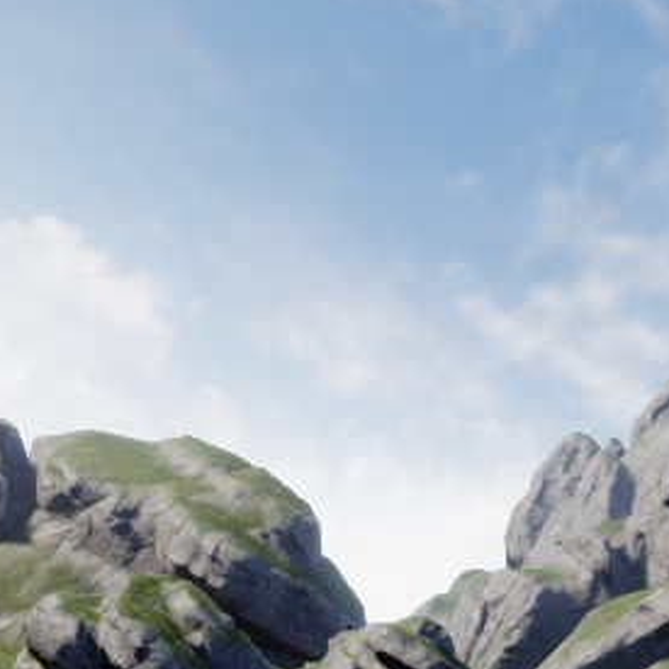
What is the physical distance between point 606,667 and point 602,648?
1.75 metres

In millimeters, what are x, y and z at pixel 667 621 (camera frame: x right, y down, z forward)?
(31432, 26951, 68881)

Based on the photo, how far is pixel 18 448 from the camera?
80773 millimetres

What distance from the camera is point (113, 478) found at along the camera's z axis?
76.5m

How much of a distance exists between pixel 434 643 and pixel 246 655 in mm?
13617

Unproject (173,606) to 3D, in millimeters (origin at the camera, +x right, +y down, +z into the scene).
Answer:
(-8296, 14790, 43743)

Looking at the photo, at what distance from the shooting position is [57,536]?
239ft

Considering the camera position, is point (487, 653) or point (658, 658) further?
point (487, 653)

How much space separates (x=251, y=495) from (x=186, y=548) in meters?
10.1

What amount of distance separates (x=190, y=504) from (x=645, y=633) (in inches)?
1709

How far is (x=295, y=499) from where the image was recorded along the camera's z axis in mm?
78714

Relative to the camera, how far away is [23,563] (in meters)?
70.1

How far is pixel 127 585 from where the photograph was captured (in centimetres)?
4484

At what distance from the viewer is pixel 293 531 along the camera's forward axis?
236 feet

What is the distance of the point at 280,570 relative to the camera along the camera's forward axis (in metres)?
67.0

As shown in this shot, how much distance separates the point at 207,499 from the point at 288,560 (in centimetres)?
981

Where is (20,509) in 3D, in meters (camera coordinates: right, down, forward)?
(-28.62, 16.52, 78.09)

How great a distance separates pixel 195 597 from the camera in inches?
1755

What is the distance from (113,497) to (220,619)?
3285 centimetres
